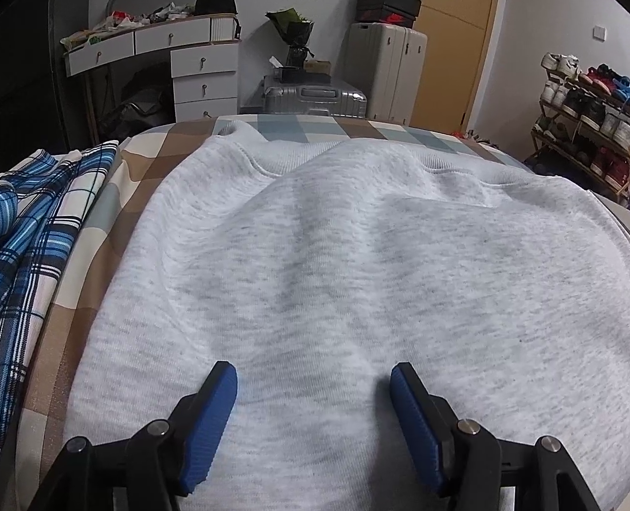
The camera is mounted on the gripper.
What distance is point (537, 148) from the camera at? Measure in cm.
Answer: 130.7 cm
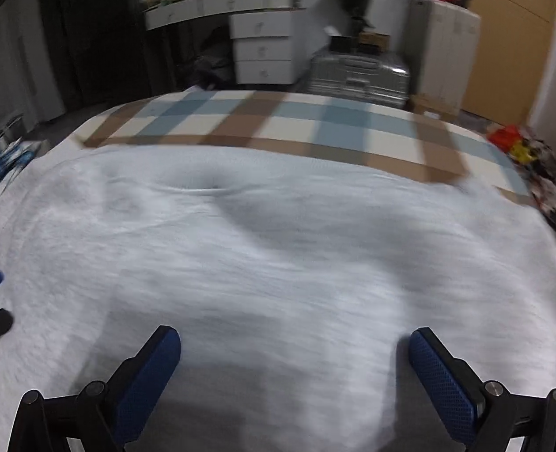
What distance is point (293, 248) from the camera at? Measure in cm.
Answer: 13.1 cm
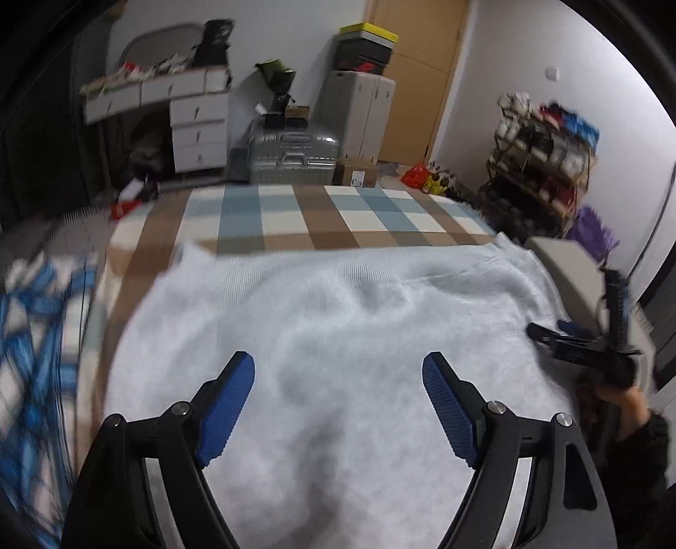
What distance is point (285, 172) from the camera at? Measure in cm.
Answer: 125.4 cm
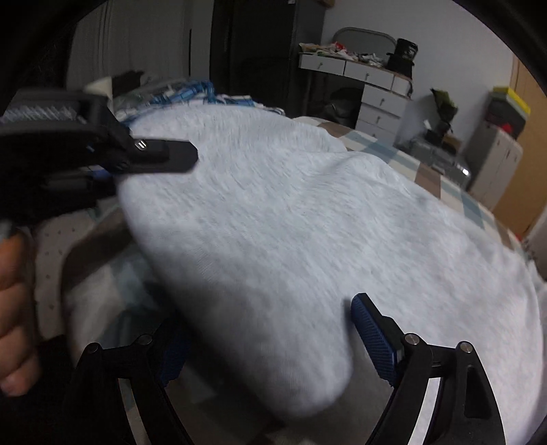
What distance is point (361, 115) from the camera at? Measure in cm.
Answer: 139.0 cm
